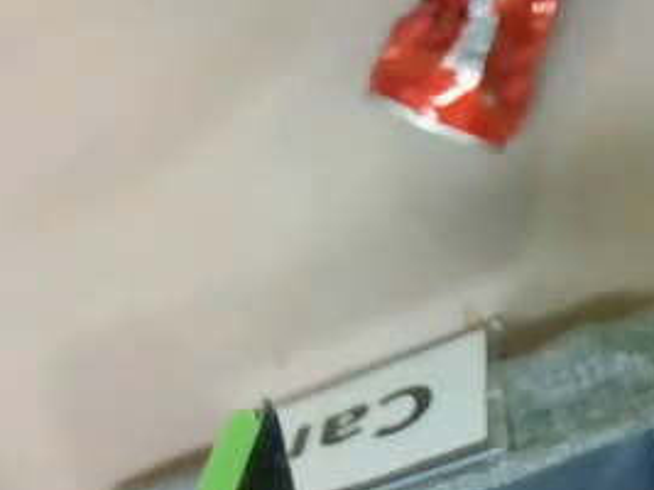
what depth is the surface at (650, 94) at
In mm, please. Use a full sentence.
Measured from the camera, the surface at (650, 94) is 301 millimeters away.

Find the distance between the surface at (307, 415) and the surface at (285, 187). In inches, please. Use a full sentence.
The real-world distance between the surface at (307, 415) and the surface at (285, 187) is approximately 3 inches.

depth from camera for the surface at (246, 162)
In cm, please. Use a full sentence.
The surface at (246, 162) has a depth from the camera of 34 centimeters.

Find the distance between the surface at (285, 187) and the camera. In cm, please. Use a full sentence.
From the viewpoint of this photo, the surface at (285, 187) is 34 centimeters away.

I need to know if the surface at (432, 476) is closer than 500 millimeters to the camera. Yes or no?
yes

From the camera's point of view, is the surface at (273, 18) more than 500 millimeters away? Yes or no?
no

